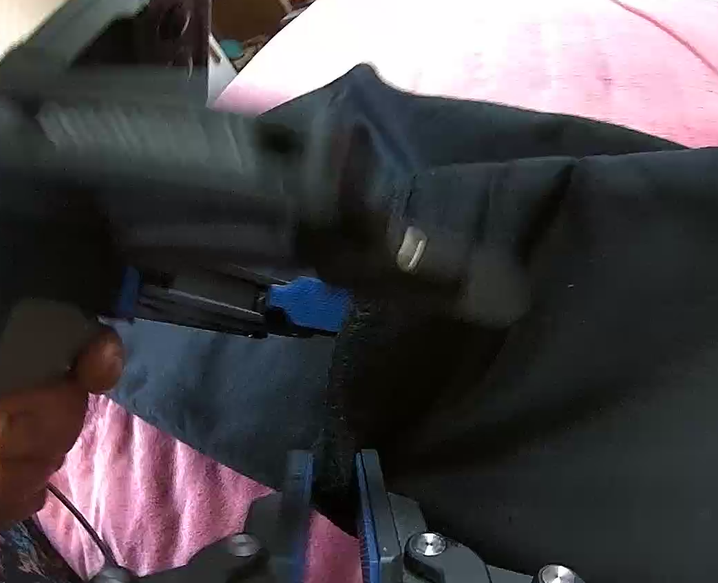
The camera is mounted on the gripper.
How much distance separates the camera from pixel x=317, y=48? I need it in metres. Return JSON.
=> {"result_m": 0.414}
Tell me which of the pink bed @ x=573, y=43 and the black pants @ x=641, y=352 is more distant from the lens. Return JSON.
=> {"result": "pink bed"}
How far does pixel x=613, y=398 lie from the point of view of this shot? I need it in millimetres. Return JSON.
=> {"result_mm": 126}
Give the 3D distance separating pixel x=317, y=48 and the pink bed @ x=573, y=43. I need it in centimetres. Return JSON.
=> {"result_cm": 26.8}
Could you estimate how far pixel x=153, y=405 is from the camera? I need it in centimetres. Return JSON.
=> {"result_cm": 19.2}
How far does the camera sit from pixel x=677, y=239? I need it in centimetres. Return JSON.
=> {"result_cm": 13.0}
